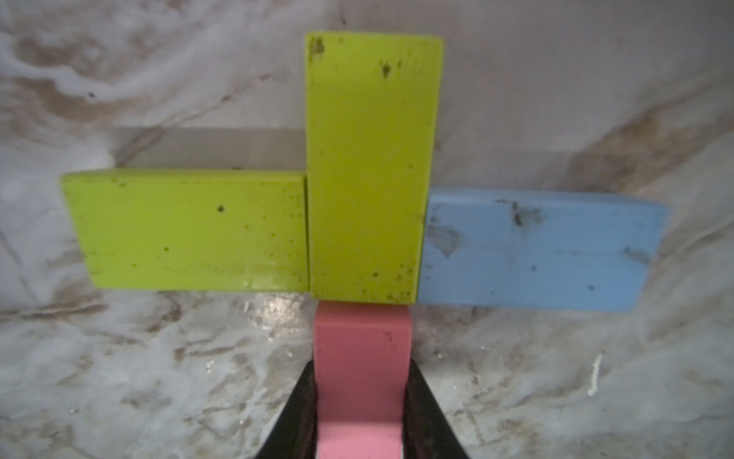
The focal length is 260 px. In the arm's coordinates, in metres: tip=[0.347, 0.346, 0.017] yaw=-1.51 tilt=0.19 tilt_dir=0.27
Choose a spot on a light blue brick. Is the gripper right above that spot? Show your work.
Light blue brick: pixel (536, 251)
Spot straight below the gripper: (363, 374)
Offset right in the picture ≈ 0.045 m
Offset up in the picture ≈ 0.051 m
Picture right, in the arm's axes = (cos(yaw), sin(yaw)) = (cos(-1.51), sin(-1.51)) = (0.061, -0.998)
Picture up, in the arm's axes = (-sin(yaw), cos(yaw)) = (0.998, 0.061)
Move = offset right · picture right + offset up · picture up = 0.045 · (0.061, -0.998) + 0.051 · (0.998, 0.061) = (0.054, -0.042) m
Target = tip + move = (0.347, 0.346) + (0.054, -0.042) = (0.401, 0.304) m
Length of the move = √(0.054² + (-0.042)²) = 0.068 m
Lined up (within 0.02 m)? 0.068 ≥ 0.02, so no
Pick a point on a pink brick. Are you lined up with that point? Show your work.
Pink brick: pixel (364, 358)
Spot straight below the gripper: (363, 374)
Offset right in the picture ≈ 0.000 m
Offset up in the picture ≈ 0.021 m
Picture right, in the arm's axes = (cos(yaw), sin(yaw)) = (cos(-1.51), sin(-1.51)) = (0.061, -0.998)
Picture up, in the arm's axes = (-sin(yaw), cos(yaw)) = (0.998, 0.061)
Move = offset right · picture right + offset up · picture up = 0.000 · (0.061, -0.998) + 0.021 · (0.998, 0.061) = (0.021, 0.001) m
Target = tip + move = (0.347, 0.346) + (0.021, 0.001) = (0.368, 0.347) m
Length of the move = √(0.021² + 0.001²) = 0.021 m
Lined up (within 0.02 m)? 0.021 ≥ 0.02, so no
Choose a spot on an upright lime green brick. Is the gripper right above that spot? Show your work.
Upright lime green brick: pixel (369, 159)
Spot straight below the gripper: (363, 374)
Offset right in the picture ≈ 0.001 m
Offset up in the picture ≈ 0.073 m
Picture right, in the arm's axes = (cos(yaw), sin(yaw)) = (cos(-1.51), sin(-1.51)) = (0.061, -0.998)
Picture up, in the arm's axes = (-sin(yaw), cos(yaw)) = (0.998, 0.061)
Move = offset right · picture right + offset up · picture up = 0.001 · (0.061, -0.998) + 0.073 · (0.998, 0.061) = (0.073, 0.003) m
Target = tip + move = (0.347, 0.346) + (0.073, 0.003) = (0.420, 0.349) m
Length of the move = √(0.073² + 0.003²) = 0.073 m
Lined up (within 0.02 m)? 0.073 ≥ 0.02, so no
